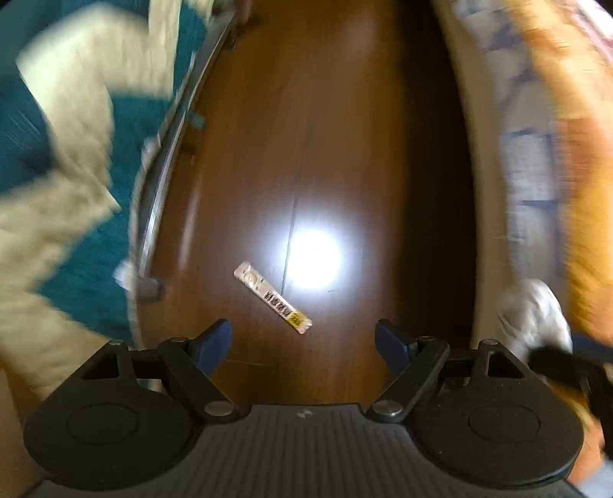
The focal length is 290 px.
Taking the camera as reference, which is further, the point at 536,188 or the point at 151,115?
the point at 536,188

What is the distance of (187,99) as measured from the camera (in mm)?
359

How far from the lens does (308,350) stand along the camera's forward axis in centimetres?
46.2

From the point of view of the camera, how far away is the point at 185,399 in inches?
2.50

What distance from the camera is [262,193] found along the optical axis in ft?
1.571

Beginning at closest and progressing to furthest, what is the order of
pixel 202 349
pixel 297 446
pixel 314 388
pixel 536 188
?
pixel 297 446, pixel 202 349, pixel 536 188, pixel 314 388

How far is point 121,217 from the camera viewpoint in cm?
21.5

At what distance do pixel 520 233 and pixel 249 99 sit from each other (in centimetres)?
51.3

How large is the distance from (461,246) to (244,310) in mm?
466

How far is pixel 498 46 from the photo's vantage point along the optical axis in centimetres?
30.3

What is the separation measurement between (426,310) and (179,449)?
21.71 inches

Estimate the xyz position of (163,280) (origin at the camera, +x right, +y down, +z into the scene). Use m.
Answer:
(-0.225, 0.040, 0.425)

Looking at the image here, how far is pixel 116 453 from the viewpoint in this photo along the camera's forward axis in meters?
0.038

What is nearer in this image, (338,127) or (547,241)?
(547,241)

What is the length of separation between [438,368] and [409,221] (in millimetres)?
501

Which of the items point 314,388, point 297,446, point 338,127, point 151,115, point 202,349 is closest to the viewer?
point 297,446

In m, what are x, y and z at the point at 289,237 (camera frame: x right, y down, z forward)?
(-0.023, -0.029, 0.479)

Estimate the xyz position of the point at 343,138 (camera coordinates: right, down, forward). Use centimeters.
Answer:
(8.0, -22.8, 52.7)

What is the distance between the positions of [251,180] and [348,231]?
191mm

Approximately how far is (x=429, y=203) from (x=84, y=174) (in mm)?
579

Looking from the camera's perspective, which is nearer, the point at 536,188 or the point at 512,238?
the point at 536,188

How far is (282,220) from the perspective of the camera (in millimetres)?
481

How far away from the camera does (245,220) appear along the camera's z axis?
46.7 cm
